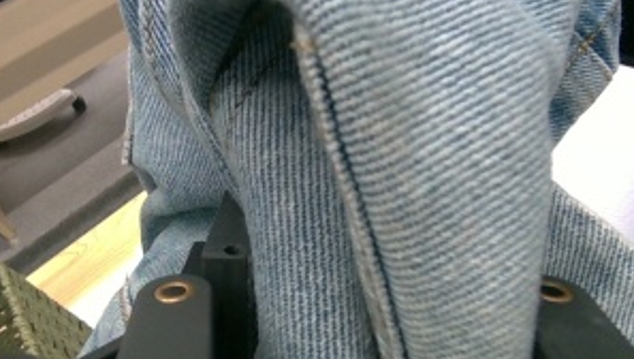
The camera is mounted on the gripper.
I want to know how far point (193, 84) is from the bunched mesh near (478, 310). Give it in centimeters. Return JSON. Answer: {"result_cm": null}
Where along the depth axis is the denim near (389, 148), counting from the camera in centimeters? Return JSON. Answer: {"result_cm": 5.8}
